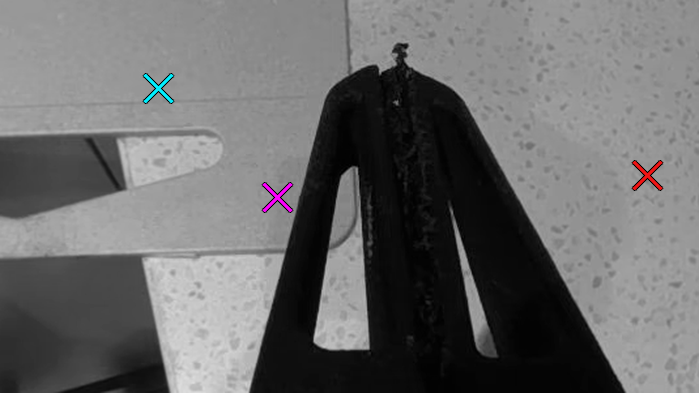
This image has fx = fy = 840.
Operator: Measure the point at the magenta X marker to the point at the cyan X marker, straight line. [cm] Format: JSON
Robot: {"result_cm": 7.6}
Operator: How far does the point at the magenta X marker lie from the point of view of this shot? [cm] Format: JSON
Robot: {"result_cm": 31.0}
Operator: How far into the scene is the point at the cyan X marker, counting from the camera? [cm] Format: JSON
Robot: {"result_cm": 34.1}
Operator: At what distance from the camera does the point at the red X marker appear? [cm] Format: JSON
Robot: {"result_cm": 34.0}
